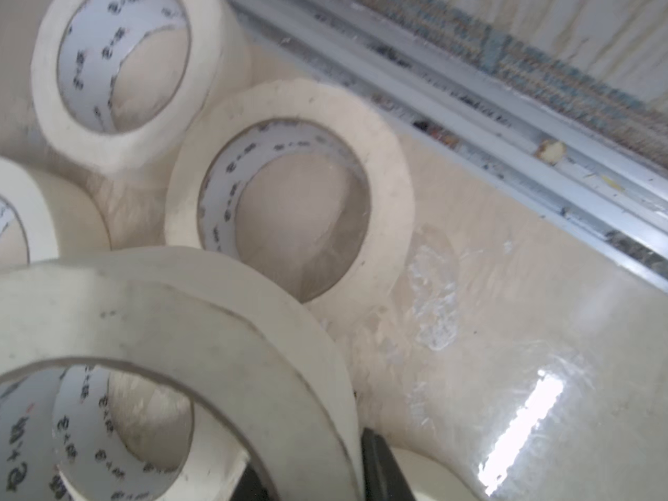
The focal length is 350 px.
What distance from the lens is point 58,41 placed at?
197 mm

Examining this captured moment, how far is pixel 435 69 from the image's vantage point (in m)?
0.243

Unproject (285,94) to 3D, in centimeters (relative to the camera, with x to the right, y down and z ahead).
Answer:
(-2.3, -6.7, 16.3)

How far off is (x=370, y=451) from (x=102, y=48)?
10.23 inches

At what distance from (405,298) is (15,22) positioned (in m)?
0.326

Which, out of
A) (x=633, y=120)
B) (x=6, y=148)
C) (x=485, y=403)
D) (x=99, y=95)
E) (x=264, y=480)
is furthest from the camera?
(x=6, y=148)

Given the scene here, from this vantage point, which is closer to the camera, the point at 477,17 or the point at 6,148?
the point at 477,17

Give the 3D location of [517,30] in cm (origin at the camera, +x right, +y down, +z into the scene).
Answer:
(9.7, -10.9, 19.2)

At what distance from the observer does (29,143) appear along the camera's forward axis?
0.770 ft

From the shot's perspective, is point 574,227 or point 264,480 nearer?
point 264,480

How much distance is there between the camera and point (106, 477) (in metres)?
0.177

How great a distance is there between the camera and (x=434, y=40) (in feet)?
0.792

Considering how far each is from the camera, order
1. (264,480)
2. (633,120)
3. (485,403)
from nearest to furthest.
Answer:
(264,480) < (485,403) < (633,120)

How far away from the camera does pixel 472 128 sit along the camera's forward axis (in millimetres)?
207

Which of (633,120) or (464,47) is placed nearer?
(633,120)

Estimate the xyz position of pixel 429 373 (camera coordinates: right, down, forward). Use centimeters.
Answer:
(4.8, 5.8, 17.8)

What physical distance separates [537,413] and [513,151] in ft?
0.418

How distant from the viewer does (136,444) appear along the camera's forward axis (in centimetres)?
20.0

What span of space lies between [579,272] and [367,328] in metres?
0.104

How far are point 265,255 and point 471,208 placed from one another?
0.112 metres

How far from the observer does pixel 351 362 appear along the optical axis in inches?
7.29

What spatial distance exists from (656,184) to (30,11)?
42.4cm

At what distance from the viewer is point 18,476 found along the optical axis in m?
0.089
